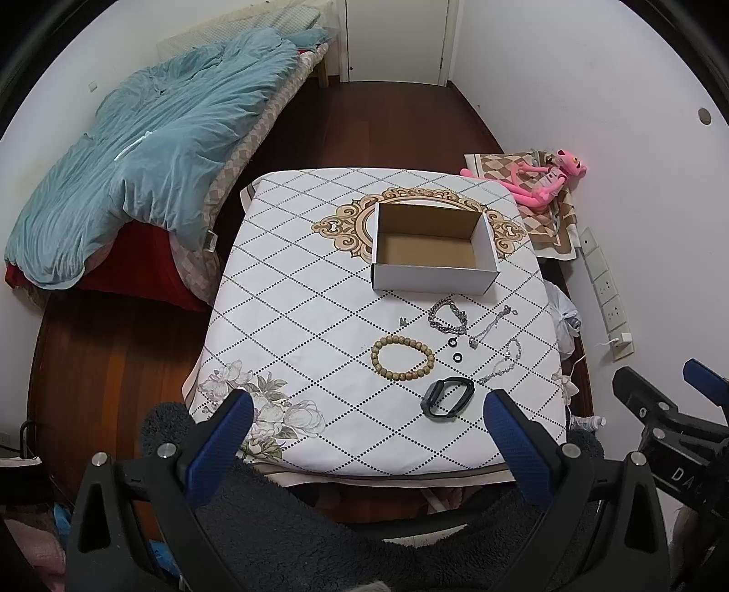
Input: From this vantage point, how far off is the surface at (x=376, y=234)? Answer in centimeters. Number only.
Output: 38.5
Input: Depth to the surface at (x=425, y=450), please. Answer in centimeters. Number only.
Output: 32.7
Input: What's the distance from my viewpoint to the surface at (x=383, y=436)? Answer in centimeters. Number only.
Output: 33.7
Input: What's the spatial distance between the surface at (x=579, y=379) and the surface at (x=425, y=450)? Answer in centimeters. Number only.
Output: 77.9
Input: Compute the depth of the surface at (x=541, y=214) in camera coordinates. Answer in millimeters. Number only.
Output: 843
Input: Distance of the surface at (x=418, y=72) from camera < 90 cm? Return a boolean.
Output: False
